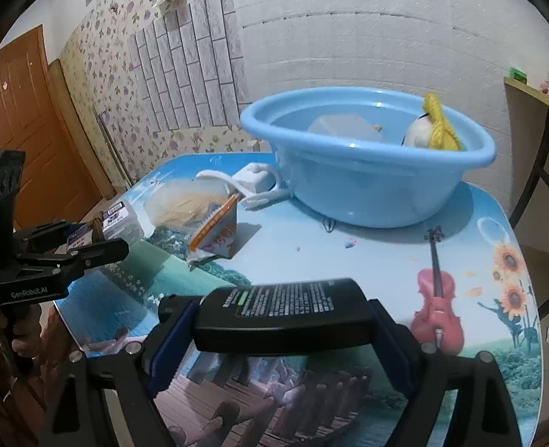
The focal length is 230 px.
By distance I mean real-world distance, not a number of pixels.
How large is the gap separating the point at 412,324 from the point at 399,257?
6.1 centimetres

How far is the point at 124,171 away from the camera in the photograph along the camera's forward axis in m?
1.173

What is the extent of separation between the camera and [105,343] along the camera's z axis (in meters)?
0.137

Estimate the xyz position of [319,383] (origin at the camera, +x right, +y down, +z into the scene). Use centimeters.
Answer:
(2.6, 9.2, 10.6)

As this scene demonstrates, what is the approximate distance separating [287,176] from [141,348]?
17.5 centimetres

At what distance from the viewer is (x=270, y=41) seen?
0.581 m

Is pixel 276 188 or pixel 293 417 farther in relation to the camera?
pixel 276 188

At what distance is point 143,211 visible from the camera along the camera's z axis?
0.288m

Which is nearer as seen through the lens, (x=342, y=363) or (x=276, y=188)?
(x=342, y=363)

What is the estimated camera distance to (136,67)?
787mm

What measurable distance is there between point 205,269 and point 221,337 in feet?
0.340

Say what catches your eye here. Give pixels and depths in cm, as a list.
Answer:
- black bottle (283, 312): 9.8 cm

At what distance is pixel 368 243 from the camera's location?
0.183m

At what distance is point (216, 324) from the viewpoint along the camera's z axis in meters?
0.093

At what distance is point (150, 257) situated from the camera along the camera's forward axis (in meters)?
0.210

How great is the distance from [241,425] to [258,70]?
34.56 inches

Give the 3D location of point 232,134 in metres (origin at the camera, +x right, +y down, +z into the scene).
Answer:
(-0.181, -0.379, 0.913)

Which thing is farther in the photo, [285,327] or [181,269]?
[181,269]
